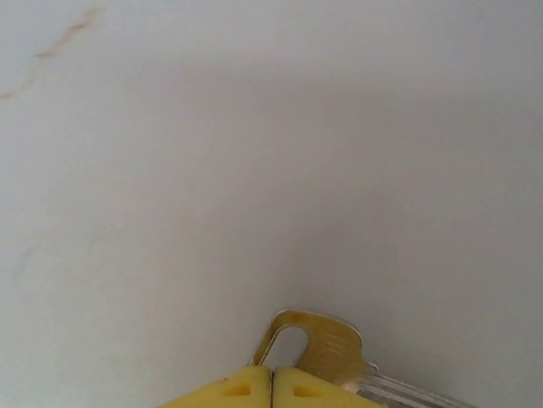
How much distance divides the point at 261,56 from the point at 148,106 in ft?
0.097

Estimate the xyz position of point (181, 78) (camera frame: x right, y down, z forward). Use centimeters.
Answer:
(-2.1, -3.0, 10.9)

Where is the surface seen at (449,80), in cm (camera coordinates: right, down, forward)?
(4.2, -2.9, 10.7)

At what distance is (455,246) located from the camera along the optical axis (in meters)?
0.105

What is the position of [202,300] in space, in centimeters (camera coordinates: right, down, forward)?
(-1.7, 2.3, 10.6)

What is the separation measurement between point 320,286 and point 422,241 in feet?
0.087

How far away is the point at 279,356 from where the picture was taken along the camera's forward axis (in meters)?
0.104

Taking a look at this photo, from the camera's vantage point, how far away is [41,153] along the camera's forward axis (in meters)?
0.108

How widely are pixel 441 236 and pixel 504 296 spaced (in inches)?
0.82

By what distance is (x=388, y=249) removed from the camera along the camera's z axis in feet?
0.346

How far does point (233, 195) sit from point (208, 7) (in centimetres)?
4.5

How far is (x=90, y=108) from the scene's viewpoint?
10.9cm

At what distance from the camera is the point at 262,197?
107 millimetres

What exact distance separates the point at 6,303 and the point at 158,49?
0.236 feet

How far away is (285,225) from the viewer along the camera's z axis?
106 millimetres

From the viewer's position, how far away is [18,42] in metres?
0.110

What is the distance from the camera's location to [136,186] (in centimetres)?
10.7

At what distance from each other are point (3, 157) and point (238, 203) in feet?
0.192
